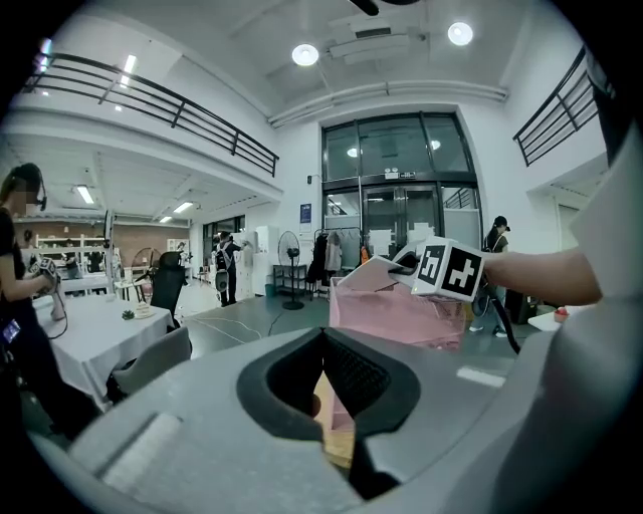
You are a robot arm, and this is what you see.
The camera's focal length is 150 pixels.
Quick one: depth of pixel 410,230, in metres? About 2.782m.
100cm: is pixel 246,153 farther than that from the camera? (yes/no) Yes.
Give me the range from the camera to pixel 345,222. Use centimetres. About 329.4cm.
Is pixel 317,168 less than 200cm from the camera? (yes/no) No.
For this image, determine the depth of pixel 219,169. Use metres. About 2.122m.
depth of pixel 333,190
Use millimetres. About 3369mm.
